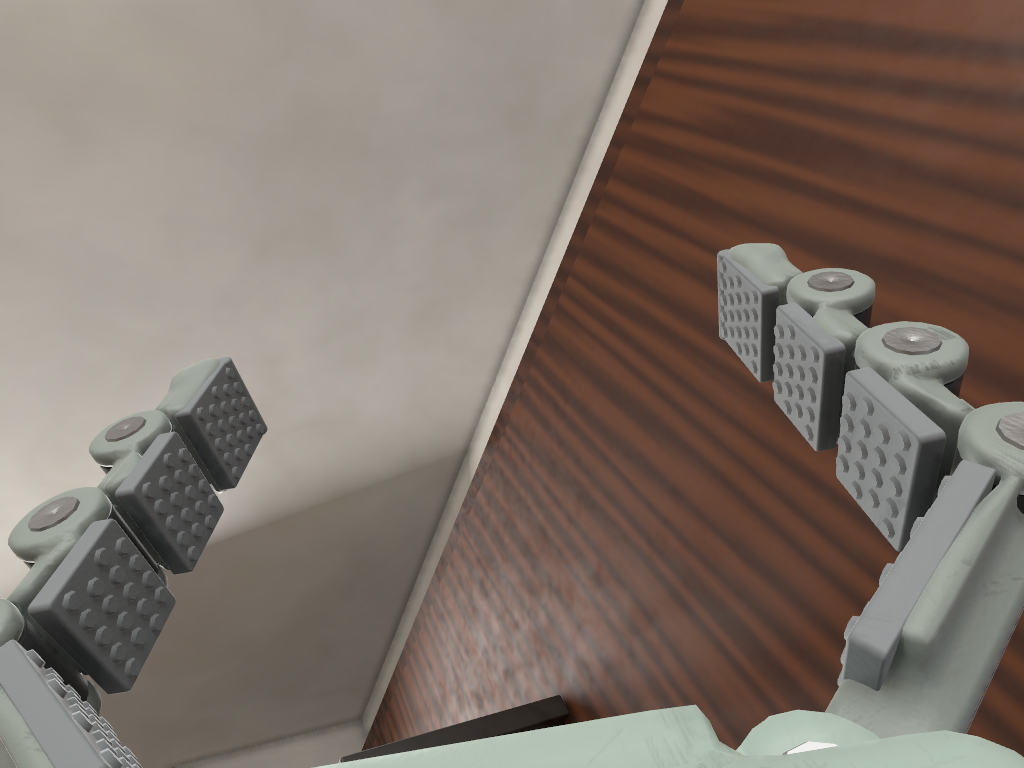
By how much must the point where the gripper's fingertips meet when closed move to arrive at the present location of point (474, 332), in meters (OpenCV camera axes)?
(-0.103, -0.143, 1.661)

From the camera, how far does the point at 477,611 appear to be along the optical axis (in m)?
1.414

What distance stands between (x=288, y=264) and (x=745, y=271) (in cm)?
146.8

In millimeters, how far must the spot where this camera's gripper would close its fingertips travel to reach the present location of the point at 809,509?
746

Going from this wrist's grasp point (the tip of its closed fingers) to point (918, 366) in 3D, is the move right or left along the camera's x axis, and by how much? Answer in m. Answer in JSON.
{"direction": "right", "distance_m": 0.068}

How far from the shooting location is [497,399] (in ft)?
6.351

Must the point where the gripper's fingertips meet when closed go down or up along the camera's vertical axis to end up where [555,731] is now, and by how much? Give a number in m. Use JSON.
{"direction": "down", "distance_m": 0.037}

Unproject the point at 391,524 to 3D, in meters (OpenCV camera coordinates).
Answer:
(-0.416, 0.485, 2.112)

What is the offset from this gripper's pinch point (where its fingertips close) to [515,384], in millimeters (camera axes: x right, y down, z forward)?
(16, 11, 1186)

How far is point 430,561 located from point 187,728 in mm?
1070

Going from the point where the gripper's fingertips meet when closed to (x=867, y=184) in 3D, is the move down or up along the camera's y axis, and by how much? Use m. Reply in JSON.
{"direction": "up", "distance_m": 0.228}

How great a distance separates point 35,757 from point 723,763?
0.072m

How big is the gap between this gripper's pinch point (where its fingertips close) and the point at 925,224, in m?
0.722

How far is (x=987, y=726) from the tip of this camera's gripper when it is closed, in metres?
0.747

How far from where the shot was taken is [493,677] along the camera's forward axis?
1.344 metres

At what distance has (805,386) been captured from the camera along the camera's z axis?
0.109 m

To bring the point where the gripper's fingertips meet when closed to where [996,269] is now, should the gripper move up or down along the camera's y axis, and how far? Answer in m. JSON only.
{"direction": "up", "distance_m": 0.106}

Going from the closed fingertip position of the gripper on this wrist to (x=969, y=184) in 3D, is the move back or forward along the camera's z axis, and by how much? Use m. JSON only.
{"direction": "forward", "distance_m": 0.494}

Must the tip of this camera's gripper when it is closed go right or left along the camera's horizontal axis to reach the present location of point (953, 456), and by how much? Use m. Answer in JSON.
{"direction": "right", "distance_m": 0.070}

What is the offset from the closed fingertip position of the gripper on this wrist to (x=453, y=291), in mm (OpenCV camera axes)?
(-154, -247, 1549)
